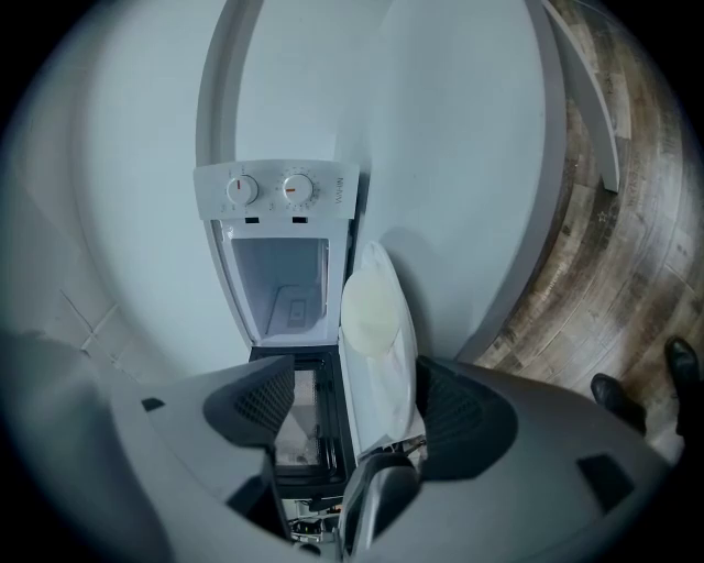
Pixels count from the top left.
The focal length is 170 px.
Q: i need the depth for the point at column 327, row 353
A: 0.407 m
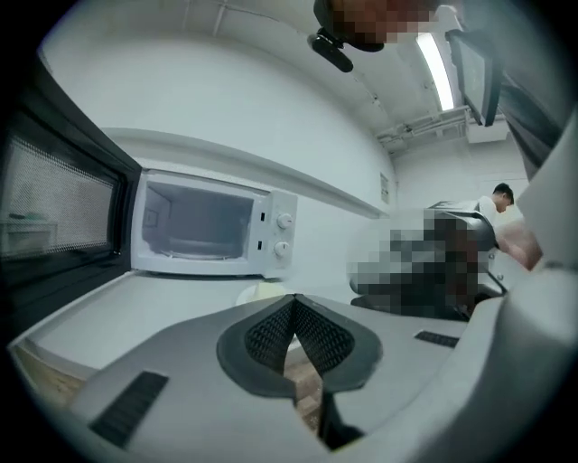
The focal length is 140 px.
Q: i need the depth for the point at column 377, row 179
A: 2.016 m
